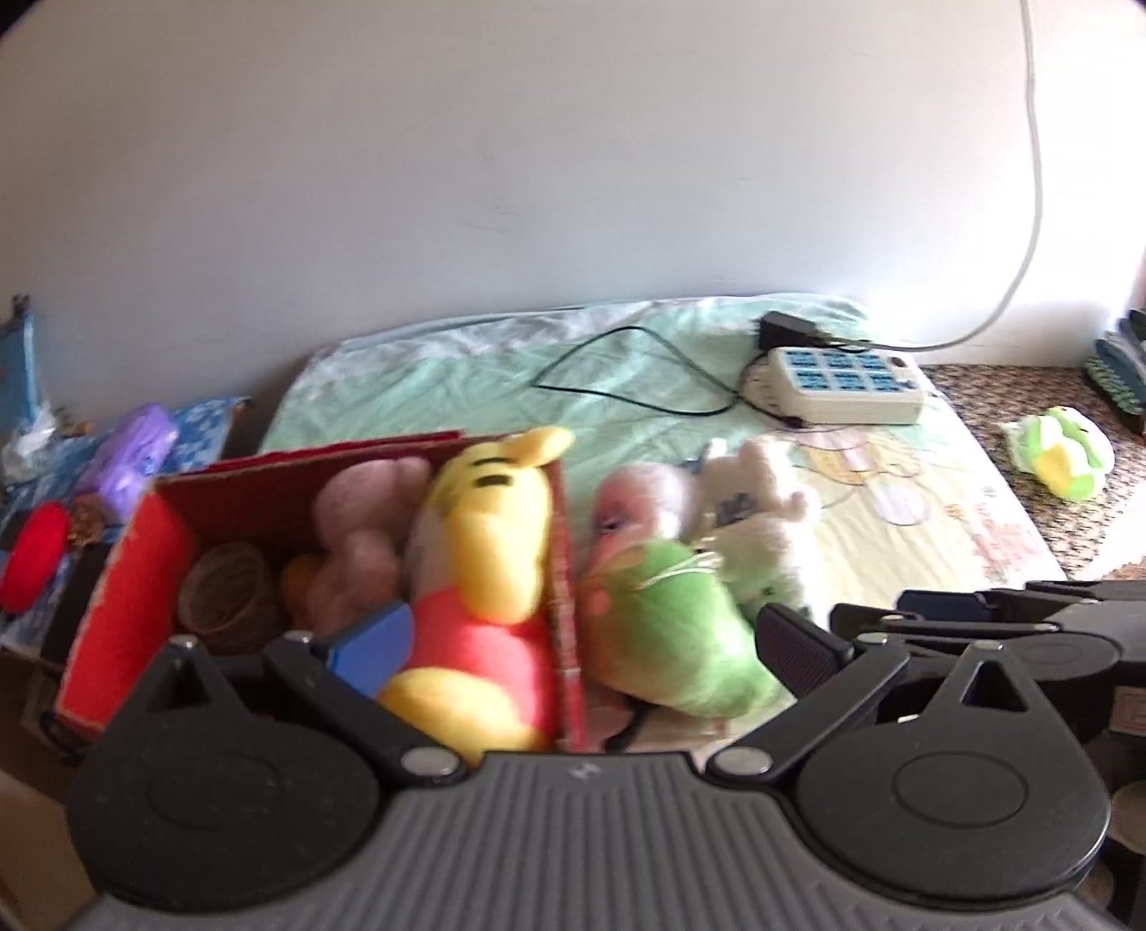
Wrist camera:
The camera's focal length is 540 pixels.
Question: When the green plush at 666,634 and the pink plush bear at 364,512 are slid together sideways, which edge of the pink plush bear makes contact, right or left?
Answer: right

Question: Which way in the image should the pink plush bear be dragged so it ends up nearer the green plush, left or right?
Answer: right

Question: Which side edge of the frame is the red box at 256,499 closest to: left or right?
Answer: left

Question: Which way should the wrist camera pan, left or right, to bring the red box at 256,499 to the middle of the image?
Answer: left

